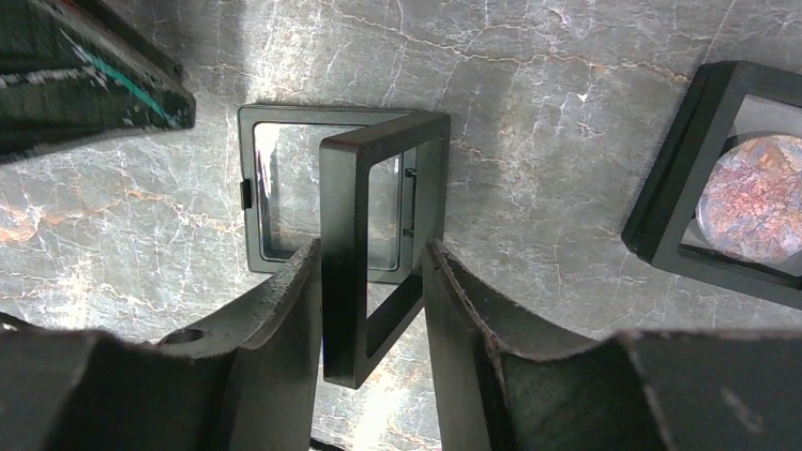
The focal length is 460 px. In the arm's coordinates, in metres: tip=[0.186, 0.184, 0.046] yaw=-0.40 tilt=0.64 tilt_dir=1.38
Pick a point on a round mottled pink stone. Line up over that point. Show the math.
Round mottled pink stone: pixel (767, 201)
Spot straight below the gripper: (373, 247)
Error right in the picture ≈ 0.129 m
Error up in the picture ≈ 0.014 m
Picture right, in the arm's axes = (cos(yaw), sin(yaw)) = (cos(-0.40), sin(-0.40)) = (0.921, -0.389)
Picture up, in the arm's axes = (-sin(yaw), cos(yaw)) = (0.389, 0.921)
Move = error right × picture right + error up × picture up = 0.129 × (0.921, -0.389) + 0.014 × (0.389, 0.921) = (0.124, -0.037) m
New position = tip + move = (0.186, 0.184) + (0.124, -0.037) = (0.310, 0.147) m
Distance to move = √(0.124² + (-0.037)²) = 0.129 m
Lined up before moving (within 0.02 m)? 0.129 ≥ 0.02, so no
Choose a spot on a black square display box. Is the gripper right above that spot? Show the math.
Black square display box: pixel (789, 280)
Spot straight below the gripper: (373, 247)
Error right in the picture ≈ 0.140 m
Error up in the picture ≈ -0.013 m
Picture right, in the arm's axes = (cos(yaw), sin(yaw)) = (cos(-0.40), sin(-0.40)) = (0.921, -0.389)
Picture up, in the arm's axes = (-sin(yaw), cos(yaw)) = (0.389, 0.921)
Move = error right × picture right + error up × picture up = 0.140 × (0.921, -0.389) + (-0.013) × (0.389, 0.921) = (0.124, -0.066) m
New position = tip + move = (0.186, 0.184) + (0.124, -0.066) = (0.310, 0.118) m
Distance to move = √(0.124² + (-0.066)²) = 0.140 m
Lined up (within 0.02 m)? 0.140 ≥ 0.02, so no
